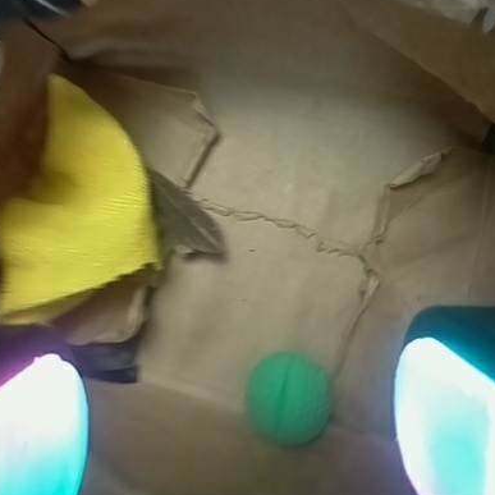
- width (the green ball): 38 millimetres
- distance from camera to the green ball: 180 millimetres
